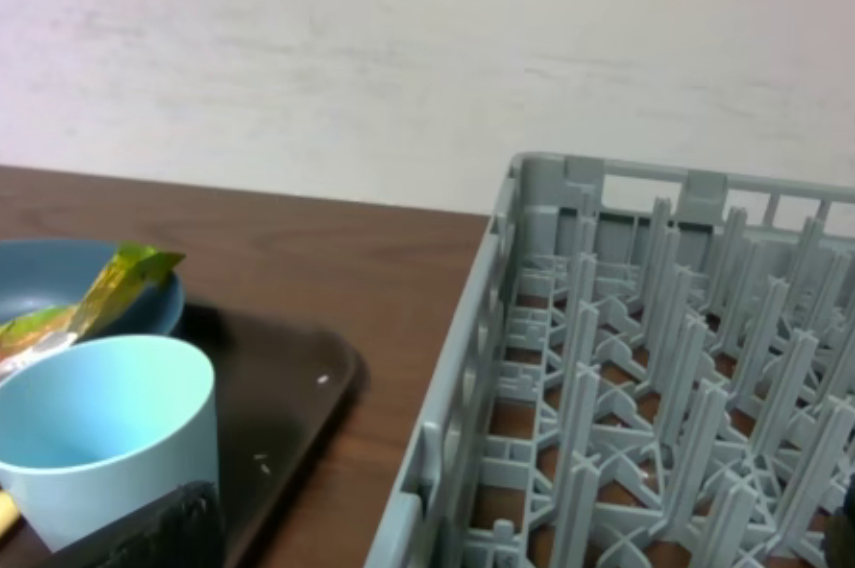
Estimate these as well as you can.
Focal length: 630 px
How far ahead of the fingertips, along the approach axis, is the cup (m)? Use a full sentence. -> Counting only the direction the gripper points, the cup is ahead of the jaw tips by 0.14 m.
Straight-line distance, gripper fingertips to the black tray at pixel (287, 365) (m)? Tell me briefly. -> The black tray sits 0.33 m from the gripper's fingertips.
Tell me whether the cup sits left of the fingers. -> Yes.
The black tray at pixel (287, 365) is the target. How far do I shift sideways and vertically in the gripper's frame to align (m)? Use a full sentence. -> The gripper should go 0.15 m to the left and 0.12 m down.
